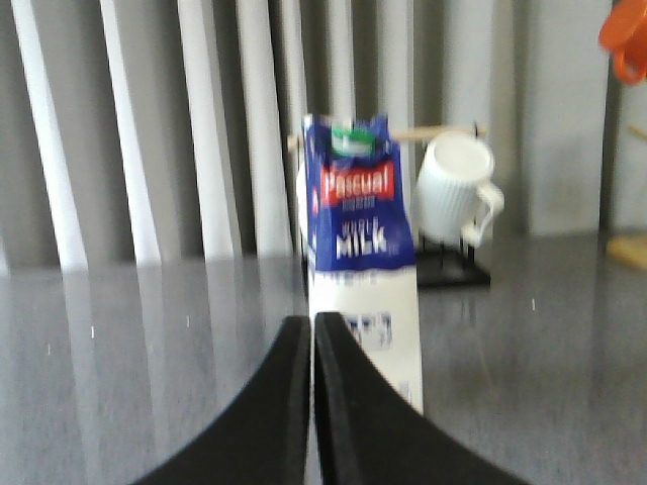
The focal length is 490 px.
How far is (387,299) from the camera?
1.053 feet

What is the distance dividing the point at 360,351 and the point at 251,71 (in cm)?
65.7

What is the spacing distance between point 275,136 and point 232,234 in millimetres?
169

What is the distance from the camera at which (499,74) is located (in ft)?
2.493

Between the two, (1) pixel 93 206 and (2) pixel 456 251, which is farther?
(1) pixel 93 206

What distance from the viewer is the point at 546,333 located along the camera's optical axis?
1.505ft

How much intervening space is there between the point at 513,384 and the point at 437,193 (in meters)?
0.231

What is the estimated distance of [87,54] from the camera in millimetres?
729

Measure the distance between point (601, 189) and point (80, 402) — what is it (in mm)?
768

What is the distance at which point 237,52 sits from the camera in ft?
2.386

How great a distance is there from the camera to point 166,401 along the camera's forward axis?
1.263 feet

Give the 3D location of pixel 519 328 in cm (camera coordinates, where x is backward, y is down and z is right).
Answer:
(-47.3, 10.3, 18.5)

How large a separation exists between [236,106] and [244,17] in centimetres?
13.0

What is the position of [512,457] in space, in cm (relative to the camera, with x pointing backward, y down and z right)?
(-30.6, 14.5, 11.5)

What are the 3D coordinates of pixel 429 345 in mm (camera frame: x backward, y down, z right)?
(-454, 114, 96)

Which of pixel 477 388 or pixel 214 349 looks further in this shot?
pixel 214 349

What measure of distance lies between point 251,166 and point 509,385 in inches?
19.51

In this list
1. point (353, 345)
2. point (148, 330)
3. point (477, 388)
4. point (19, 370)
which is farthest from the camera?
point (148, 330)

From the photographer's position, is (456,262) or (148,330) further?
(456,262)

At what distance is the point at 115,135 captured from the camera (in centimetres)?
77.6

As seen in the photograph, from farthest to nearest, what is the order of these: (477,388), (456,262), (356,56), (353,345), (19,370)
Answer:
1. (356,56)
2. (456,262)
3. (19,370)
4. (477,388)
5. (353,345)

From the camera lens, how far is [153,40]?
0.716m

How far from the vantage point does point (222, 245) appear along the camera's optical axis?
30.67 inches
